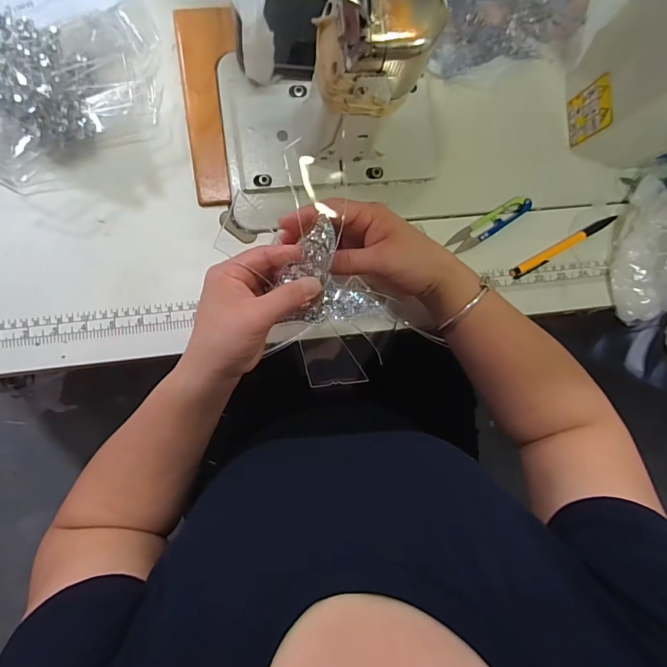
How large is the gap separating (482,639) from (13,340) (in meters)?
0.435

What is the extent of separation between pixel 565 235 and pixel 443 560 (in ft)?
1.222

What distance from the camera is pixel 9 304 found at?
0.384m

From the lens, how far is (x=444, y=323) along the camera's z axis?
0.371 metres

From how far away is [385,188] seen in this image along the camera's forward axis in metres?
0.430

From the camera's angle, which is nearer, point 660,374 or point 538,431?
point 538,431

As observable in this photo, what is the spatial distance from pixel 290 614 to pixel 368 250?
0.244 meters

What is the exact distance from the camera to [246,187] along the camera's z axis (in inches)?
16.09

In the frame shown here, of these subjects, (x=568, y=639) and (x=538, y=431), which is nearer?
(x=568, y=639)

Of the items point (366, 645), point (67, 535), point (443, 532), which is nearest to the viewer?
point (366, 645)

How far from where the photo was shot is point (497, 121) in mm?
452

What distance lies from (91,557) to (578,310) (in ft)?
1.683

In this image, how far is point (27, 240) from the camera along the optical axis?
1.290 feet

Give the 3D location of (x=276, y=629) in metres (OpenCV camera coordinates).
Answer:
(-0.028, 0.148, 0.205)

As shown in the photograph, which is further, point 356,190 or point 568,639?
point 356,190

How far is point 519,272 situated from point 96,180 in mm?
439

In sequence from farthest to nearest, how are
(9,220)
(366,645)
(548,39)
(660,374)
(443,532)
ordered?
(660,374) → (548,39) → (9,220) → (443,532) → (366,645)

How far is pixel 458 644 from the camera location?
20.0cm

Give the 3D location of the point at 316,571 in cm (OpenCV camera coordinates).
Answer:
(-0.9, 13.3, 22.9)

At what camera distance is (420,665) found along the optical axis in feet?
0.637

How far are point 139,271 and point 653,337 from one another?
23.04 inches

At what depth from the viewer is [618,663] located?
0.640 feet

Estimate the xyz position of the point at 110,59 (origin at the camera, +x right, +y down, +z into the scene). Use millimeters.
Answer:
(-223, -274, 411)
